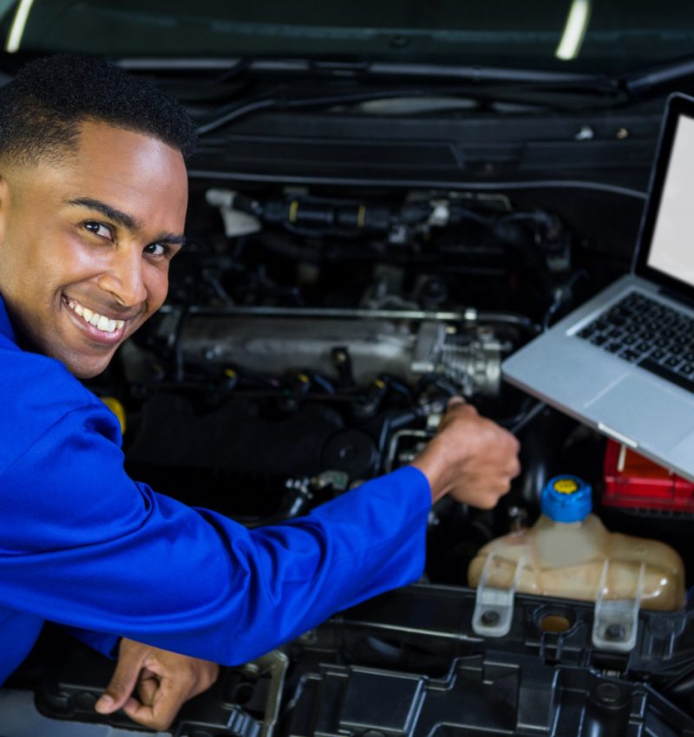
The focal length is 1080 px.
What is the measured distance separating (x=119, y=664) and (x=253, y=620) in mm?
286

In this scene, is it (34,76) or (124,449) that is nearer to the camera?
(34,76)

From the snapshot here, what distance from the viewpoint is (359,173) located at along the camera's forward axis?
6.31ft

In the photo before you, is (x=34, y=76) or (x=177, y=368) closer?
(x=34, y=76)

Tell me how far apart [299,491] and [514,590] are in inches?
14.3

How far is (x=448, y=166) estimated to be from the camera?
6.17ft

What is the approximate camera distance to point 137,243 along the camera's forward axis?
1.32m

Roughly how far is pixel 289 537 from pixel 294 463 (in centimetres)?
34

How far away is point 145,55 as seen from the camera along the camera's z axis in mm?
1992

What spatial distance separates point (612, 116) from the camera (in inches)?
71.6

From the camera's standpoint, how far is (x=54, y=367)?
4.17 feet

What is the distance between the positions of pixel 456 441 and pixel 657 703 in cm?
47

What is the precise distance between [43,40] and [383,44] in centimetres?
66

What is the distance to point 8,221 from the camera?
4.23 feet

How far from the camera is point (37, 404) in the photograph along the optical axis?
1222mm

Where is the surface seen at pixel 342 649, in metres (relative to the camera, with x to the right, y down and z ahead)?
(-0.01, 0.40, 1.53)

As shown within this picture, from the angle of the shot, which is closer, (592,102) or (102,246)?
(102,246)

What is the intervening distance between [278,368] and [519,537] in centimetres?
56

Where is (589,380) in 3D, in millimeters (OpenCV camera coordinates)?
(389, 19, 1729)

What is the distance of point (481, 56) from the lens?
1910 millimetres

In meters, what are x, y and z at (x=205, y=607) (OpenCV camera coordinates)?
(-0.17, 0.29, 1.31)

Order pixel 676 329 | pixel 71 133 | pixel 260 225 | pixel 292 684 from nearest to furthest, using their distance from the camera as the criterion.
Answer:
pixel 71 133 < pixel 292 684 < pixel 676 329 < pixel 260 225

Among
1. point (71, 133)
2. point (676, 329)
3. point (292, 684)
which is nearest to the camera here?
point (71, 133)
